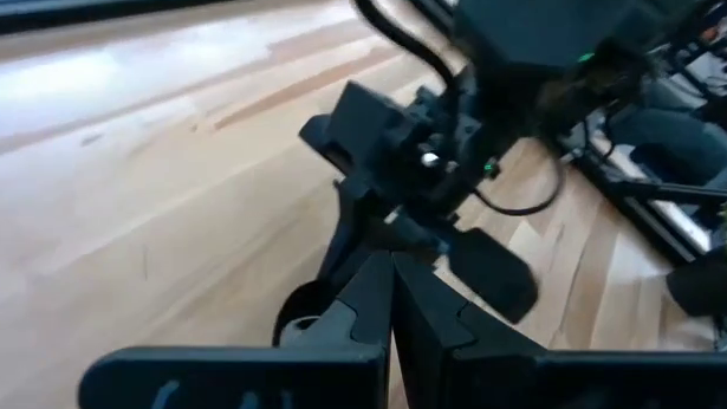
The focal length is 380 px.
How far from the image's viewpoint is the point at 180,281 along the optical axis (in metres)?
0.254

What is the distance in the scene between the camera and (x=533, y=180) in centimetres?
52.7

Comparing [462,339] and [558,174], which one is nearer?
[462,339]

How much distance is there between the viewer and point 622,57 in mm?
199

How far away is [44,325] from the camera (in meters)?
0.210

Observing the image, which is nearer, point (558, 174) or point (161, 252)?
point (161, 252)

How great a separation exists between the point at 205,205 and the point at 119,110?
0.103 metres

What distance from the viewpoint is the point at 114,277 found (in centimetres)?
23.8

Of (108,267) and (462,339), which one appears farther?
(108,267)

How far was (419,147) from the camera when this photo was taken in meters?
0.187

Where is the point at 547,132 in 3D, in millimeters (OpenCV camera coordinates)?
(289, -112, 600)

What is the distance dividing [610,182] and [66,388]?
0.676 m

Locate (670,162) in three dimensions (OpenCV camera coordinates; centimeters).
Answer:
(138.2, -18.8, 171.1)

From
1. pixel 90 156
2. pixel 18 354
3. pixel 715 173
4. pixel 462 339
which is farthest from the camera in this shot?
pixel 715 173

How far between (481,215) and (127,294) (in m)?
0.347

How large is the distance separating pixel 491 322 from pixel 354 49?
0.478 meters

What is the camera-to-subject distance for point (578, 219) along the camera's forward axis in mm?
527

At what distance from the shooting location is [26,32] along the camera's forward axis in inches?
11.57

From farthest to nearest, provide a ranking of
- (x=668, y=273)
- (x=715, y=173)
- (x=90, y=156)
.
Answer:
(x=715, y=173), (x=668, y=273), (x=90, y=156)

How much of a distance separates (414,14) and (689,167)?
1712mm

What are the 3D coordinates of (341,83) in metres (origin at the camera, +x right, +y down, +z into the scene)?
(-0.026, -0.140, 0.441)

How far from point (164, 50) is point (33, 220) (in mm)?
191

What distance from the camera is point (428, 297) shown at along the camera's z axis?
3.02 inches
